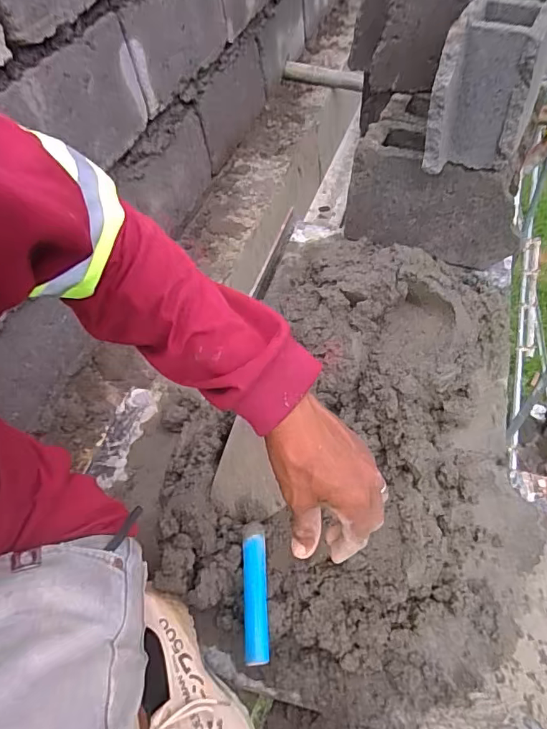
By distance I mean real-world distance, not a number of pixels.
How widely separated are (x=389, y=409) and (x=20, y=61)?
2.373 ft

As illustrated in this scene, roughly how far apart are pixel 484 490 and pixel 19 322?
2.557 ft

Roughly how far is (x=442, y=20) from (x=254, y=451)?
86.1cm

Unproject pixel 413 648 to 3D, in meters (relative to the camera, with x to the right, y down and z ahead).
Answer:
(0.170, 0.343, 0.536)

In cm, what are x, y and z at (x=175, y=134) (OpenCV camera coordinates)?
(-22.1, -52.8, 116.7)

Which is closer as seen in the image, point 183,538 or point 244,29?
point 183,538

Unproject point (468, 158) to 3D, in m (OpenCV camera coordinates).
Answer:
(0.339, -0.353, 0.817)

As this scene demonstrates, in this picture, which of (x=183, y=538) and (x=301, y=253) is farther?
(x=301, y=253)

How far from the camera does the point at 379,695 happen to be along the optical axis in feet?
1.666

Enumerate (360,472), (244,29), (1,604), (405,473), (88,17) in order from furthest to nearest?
(244,29) → (88,17) → (405,473) → (360,472) → (1,604)

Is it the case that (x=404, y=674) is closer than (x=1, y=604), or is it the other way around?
(x=1, y=604)

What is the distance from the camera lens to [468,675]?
51.7 cm

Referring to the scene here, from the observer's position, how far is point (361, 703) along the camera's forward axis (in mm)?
506

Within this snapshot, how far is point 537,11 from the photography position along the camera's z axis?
0.749 metres

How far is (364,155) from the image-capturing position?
893 mm

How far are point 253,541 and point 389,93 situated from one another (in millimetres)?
968

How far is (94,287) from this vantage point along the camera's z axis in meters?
0.357

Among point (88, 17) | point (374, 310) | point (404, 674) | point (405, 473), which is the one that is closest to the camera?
point (404, 674)

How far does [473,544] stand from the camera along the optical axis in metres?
0.607

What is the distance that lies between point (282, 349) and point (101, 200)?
0.162 m

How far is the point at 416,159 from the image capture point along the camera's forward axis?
33.46 inches

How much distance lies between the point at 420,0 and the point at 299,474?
0.947 meters

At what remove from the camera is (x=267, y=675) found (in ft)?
1.737
